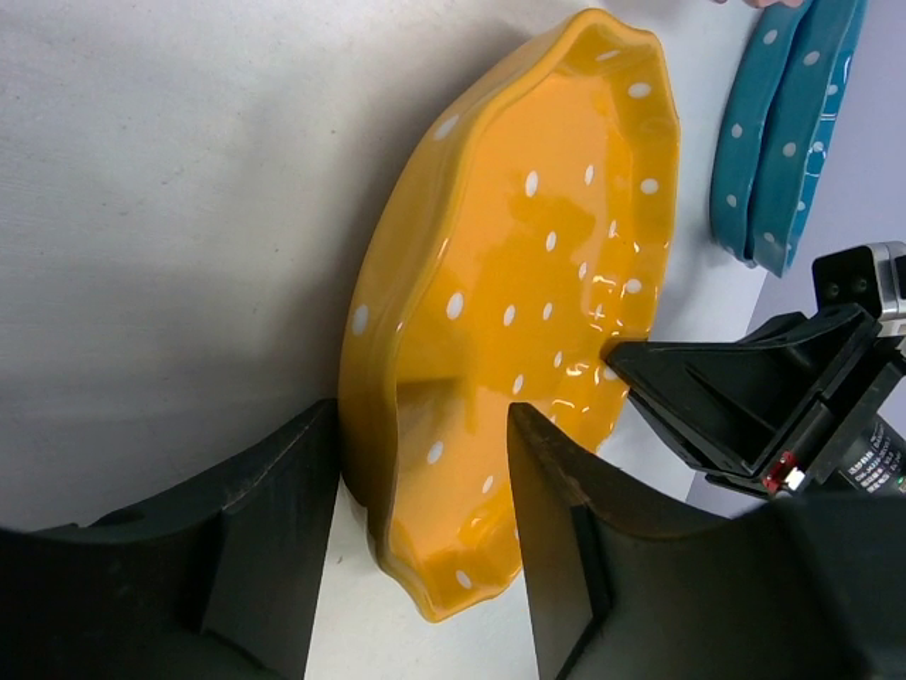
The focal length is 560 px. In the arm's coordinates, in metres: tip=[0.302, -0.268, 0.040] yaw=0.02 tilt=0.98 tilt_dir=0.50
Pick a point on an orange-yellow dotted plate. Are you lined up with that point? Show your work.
Orange-yellow dotted plate: at (517, 254)
Spot straight below the gripper: (404, 401)
Offset right in the picture: about 0.054 m
Offset up in the picture: about 0.029 m
Picture right, in the arm's axes = (cos(yaw), sin(yaw)) = (cos(0.02), sin(0.02)) = (1.000, 0.020)
Picture up, in the arm's axes = (-sin(yaw), cos(yaw)) = (-0.020, 1.000)
Move = offset right * picture right + offset up * picture up = 0.054 * (1.000, 0.020) + 0.029 * (-0.020, 1.000) = (0.053, 0.030) m
Target = tip + move = (0.302, -0.268) + (0.053, 0.030) = (0.355, -0.238) m
Length of the move = sqrt(0.053^2 + 0.030^2) = 0.061 m
Lined up (within 0.02 m)? 0.061 >= 0.02, so no
